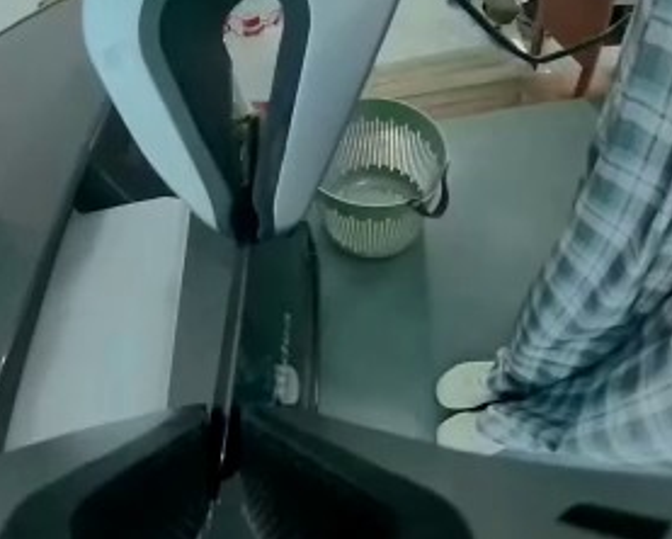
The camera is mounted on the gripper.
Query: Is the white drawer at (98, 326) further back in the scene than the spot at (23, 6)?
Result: no
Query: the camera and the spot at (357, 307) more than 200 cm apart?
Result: no
